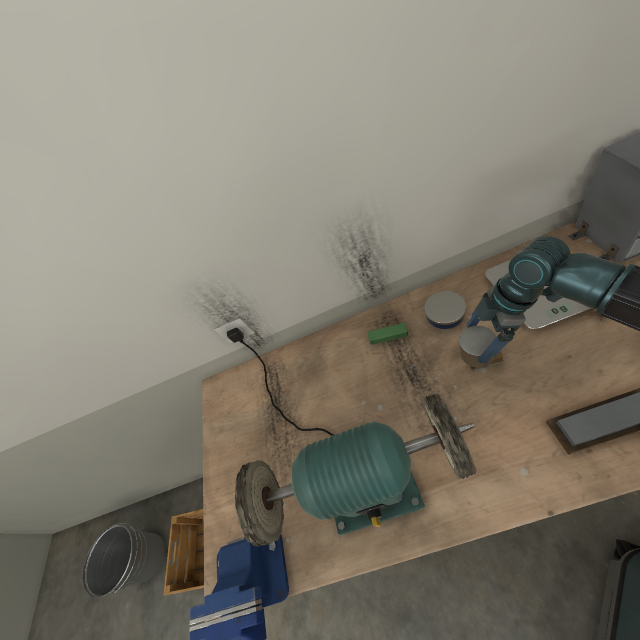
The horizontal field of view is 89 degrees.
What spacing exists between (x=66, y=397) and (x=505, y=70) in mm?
1377

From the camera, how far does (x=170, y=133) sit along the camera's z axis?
1.733ft

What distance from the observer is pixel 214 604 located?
0.615m

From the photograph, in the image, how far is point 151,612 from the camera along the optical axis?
62.20 inches

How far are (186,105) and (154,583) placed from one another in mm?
2134

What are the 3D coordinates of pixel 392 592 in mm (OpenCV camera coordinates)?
(295, 1107, 1307)

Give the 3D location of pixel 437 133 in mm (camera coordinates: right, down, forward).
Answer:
(231, -367, 634)

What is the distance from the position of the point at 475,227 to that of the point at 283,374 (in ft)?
2.236

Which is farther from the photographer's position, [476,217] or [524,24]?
[476,217]

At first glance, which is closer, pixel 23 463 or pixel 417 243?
pixel 417 243

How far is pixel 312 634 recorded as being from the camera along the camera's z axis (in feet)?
4.345

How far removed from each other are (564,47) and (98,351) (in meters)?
1.220

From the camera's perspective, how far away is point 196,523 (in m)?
1.678

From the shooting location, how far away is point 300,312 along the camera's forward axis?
950 millimetres

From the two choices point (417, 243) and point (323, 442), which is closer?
point (323, 442)

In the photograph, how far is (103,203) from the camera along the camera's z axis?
58.7cm

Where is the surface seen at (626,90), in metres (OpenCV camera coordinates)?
(0.627, -0.469, 0.658)

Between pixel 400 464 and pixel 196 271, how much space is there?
593mm

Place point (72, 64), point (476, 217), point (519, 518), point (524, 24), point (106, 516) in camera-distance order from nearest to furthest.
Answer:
point (72, 64) → point (524, 24) → point (519, 518) → point (476, 217) → point (106, 516)

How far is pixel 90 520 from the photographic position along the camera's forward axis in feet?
6.478

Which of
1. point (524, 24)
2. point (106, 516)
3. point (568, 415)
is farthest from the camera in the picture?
point (106, 516)

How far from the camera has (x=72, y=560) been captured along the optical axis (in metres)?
1.874

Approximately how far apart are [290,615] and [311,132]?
1.801 meters
